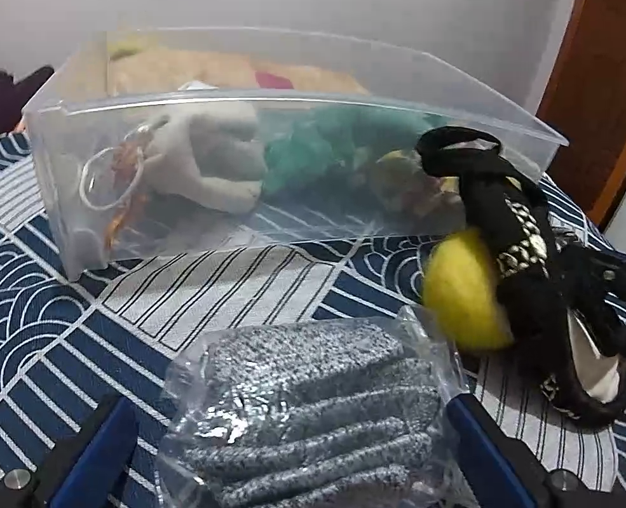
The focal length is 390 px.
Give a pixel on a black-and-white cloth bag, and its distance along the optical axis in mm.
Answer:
[538,286], 114 mm

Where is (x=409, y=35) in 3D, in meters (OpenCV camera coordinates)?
(0.447, -1.004, 1.548)

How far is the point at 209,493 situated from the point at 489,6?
2.170 meters

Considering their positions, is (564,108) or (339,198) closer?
(339,198)

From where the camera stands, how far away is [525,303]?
4.56 inches

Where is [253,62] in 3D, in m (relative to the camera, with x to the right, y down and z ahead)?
(-0.040, -0.139, 0.256)

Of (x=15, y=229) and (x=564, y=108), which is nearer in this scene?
(x=15, y=229)

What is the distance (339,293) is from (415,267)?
0.145 ft

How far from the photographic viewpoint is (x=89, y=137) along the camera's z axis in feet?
0.357

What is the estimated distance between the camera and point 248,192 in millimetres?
150

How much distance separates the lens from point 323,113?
0.134 m

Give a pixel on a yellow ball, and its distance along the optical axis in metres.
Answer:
(465, 298), 0.128 metres

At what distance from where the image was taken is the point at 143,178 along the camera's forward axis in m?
0.129

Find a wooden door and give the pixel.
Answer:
(621, 38)

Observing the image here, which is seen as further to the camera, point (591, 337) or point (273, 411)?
point (591, 337)

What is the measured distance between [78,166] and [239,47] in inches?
7.03

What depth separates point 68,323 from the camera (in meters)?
0.126

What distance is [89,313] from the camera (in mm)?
132

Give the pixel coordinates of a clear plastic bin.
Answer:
(290, 101)

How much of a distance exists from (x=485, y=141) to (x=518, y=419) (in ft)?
0.383

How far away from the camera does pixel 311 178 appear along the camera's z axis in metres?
0.155
